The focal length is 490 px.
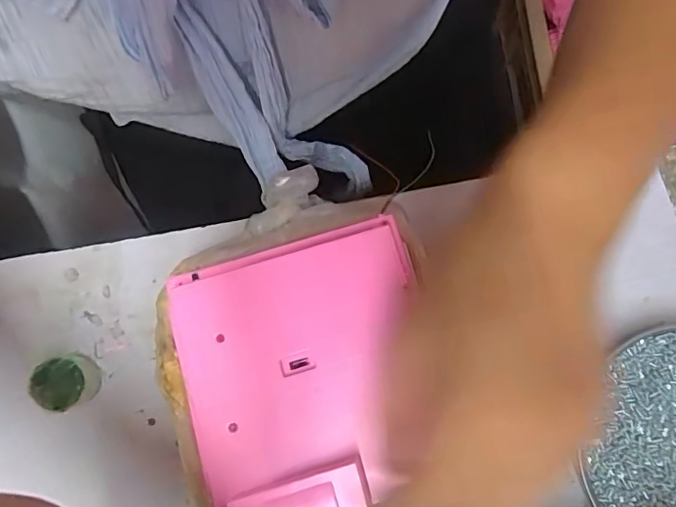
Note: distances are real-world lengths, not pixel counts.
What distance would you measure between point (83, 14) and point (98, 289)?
0.166 meters

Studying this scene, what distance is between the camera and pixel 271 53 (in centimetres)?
24.9

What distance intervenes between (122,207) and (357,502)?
0.837 meters

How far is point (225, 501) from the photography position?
229 millimetres

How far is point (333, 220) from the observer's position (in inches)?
11.56

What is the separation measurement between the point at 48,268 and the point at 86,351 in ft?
0.199

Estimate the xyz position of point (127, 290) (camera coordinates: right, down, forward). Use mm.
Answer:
(-131, 25, 328)

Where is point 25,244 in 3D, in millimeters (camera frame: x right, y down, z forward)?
(-505, -11, 874)

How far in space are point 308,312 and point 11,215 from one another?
2.662ft

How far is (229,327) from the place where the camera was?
25.5cm

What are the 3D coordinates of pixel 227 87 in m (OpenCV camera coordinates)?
(-0.056, -0.086, 0.268)

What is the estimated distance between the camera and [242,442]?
0.785 feet

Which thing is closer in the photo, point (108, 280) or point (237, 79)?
point (237, 79)

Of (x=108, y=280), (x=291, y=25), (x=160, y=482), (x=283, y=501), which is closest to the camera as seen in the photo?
(x=283, y=501)

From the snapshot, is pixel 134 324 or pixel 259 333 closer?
pixel 259 333

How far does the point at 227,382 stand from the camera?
250 mm

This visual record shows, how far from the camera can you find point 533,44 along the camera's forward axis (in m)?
0.625

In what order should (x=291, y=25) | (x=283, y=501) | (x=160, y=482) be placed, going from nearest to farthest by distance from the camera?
(x=283, y=501) < (x=291, y=25) < (x=160, y=482)

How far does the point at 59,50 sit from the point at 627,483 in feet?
1.202

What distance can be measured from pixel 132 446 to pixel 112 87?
0.203 meters

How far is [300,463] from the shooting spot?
0.228 metres

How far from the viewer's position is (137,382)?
315 mm
